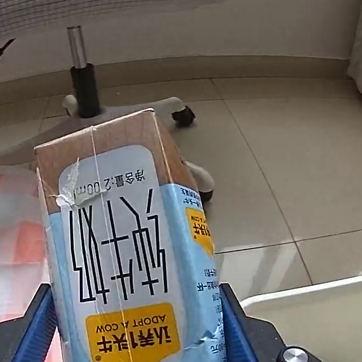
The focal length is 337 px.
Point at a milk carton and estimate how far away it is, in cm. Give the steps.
Position in the image: (137, 289)
Opposite edges: (54, 307), (218, 281)
Apparent size = √((218 − 54)² + (307 − 281)²) = 166 px
Actual size ≈ 5.1 cm
Distance from the camera = focal length × actual size ÷ apparent size = 337 × 5.1 ÷ 166 = 10.4 cm
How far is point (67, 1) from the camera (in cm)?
31.2
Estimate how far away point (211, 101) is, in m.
1.042
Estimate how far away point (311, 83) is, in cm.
111.2
